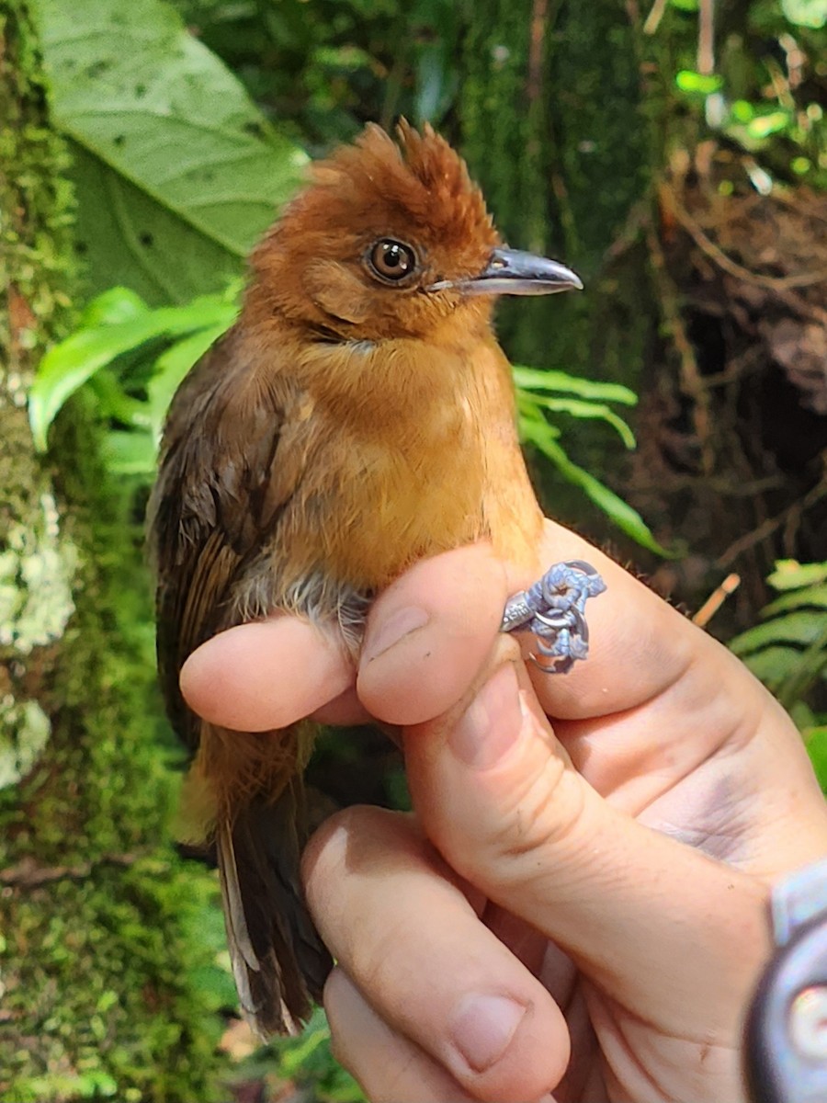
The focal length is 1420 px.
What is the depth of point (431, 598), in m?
0.199
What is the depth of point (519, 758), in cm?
19.6
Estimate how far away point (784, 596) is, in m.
0.268
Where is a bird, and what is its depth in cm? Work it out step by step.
Position in the image: (341, 491)
Endpoints: (242, 1007), (426, 127)
Size in the image = √((426 - 242)² + (1007 - 127)²) = 899 px
Physical size ≈ 14.0 cm
Distance from the camera = focal length × physical size / size in the image = 1420 × 14.0 / 899 = 22.1 cm
